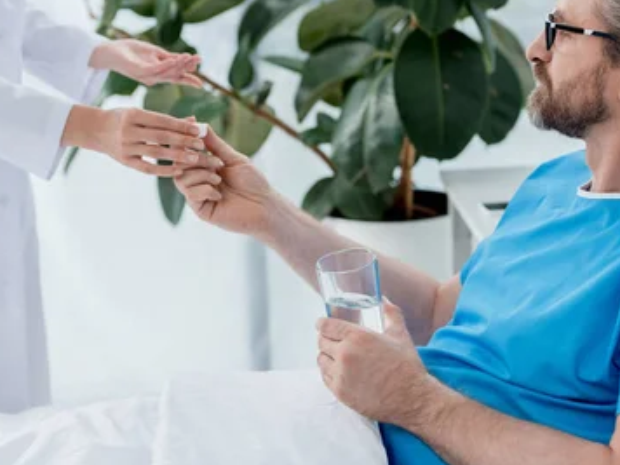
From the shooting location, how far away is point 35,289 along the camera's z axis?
2.15 m

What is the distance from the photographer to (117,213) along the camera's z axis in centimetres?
327

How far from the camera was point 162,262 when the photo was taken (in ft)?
10.9

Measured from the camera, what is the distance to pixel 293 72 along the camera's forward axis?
3106 millimetres

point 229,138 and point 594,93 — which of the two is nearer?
point 594,93

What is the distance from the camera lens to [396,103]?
2.55 metres

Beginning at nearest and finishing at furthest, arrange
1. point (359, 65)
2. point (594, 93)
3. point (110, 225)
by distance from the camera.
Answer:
point (594, 93)
point (359, 65)
point (110, 225)

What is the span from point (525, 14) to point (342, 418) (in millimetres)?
1886

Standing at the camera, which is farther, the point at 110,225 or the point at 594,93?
the point at 110,225

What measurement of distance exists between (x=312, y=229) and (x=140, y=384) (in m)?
1.55

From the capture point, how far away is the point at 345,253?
152 centimetres

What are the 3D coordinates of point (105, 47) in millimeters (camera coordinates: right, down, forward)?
(-365, -329, 2210)

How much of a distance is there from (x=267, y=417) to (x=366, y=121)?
1244 millimetres

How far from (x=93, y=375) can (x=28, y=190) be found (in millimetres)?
1358

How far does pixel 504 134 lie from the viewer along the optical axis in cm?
274

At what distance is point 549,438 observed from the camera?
1.39 metres

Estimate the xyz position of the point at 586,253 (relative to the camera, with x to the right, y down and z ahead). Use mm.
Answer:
(341, 26, 1531)

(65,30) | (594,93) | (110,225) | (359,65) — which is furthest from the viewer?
(110,225)

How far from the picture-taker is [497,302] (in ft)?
5.34

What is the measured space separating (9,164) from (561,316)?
3.27 ft

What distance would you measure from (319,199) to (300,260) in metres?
0.98

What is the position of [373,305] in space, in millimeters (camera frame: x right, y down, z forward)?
(79, 91, 1549)

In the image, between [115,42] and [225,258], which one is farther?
[225,258]
